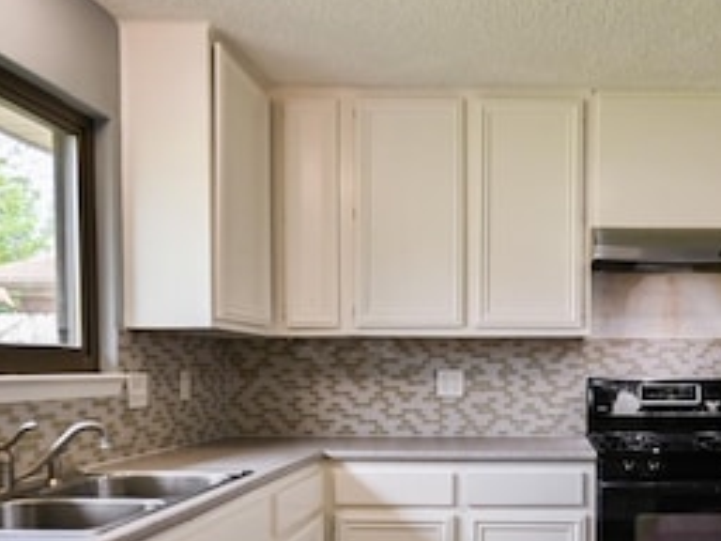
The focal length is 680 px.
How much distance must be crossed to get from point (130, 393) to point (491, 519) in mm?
1326

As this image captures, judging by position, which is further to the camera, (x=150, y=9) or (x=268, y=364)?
(x=268, y=364)

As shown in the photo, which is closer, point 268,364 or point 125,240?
point 125,240

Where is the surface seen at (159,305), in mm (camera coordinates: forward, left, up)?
(2542, 625, -148)

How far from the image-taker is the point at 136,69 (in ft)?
8.79

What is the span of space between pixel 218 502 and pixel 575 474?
4.25 ft

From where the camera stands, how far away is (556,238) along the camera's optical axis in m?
2.78

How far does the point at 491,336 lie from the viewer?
2829 mm

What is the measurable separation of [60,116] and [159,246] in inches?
17.9

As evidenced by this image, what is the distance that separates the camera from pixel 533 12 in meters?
2.27

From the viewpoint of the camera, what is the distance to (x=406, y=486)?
2493mm

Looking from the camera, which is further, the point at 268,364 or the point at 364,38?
the point at 268,364

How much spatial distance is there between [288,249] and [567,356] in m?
1.29

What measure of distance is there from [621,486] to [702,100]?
164 cm

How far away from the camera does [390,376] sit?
314 centimetres

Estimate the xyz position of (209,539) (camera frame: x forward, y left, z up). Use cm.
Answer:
(172, 35, -67)

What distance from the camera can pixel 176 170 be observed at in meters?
2.61

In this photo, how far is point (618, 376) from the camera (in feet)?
9.51

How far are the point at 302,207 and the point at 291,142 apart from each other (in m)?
0.27

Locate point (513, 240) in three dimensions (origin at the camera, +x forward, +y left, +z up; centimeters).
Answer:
(282, -66, 12)

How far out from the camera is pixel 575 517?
233 cm
